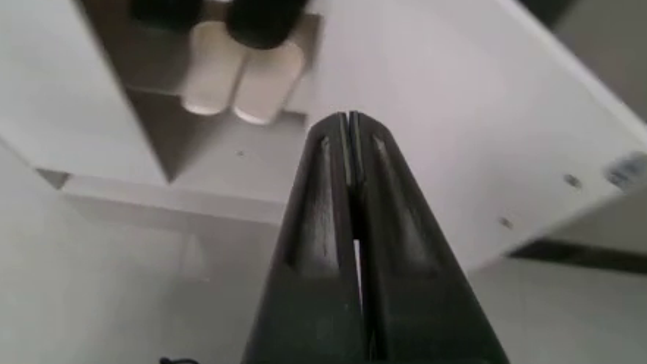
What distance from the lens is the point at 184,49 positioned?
757 millimetres

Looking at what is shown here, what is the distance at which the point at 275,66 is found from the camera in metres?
0.732

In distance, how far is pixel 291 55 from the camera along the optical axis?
734 mm

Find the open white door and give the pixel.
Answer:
(479, 84)

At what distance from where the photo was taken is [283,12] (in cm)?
52.2

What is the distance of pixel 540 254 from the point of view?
115.3 centimetres

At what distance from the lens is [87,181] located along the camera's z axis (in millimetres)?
1069
